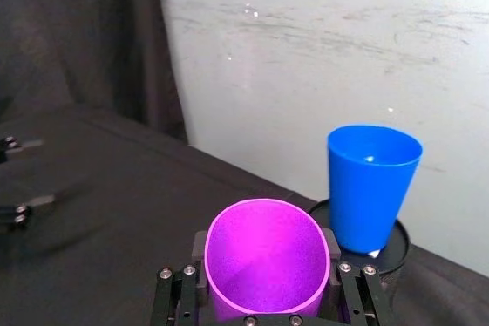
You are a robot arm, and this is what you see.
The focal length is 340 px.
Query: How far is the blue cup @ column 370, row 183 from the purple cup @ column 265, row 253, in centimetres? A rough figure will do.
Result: About 9 cm apart.
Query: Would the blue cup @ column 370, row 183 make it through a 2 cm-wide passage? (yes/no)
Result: No
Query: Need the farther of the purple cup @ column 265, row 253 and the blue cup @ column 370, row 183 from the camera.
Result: That's the blue cup.
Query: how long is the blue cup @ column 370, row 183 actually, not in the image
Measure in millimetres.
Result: I make the blue cup @ column 370, row 183 about 94 mm.
